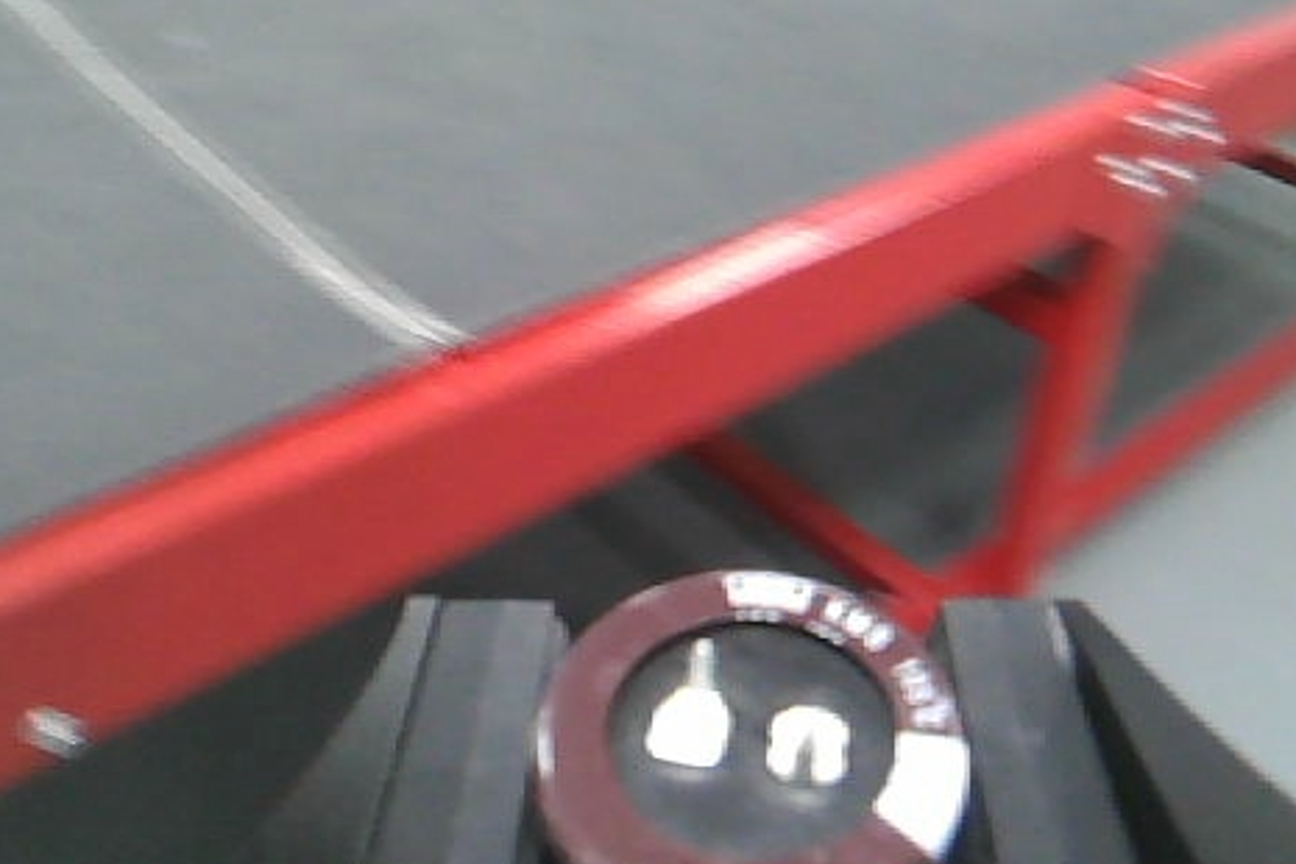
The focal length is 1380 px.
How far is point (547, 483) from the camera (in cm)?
71.8
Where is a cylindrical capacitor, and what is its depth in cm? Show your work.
Pixel: (753, 759)
Edges: (542, 805), (960, 805)
Size in pixels = 960 - 542 = 418 px
True size ~ 2.8 cm
Depth = focal length * true size / size in pixels = 1380 * 2.8 / 418 = 9.2 cm
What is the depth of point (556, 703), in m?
0.10
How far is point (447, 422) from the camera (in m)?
0.66
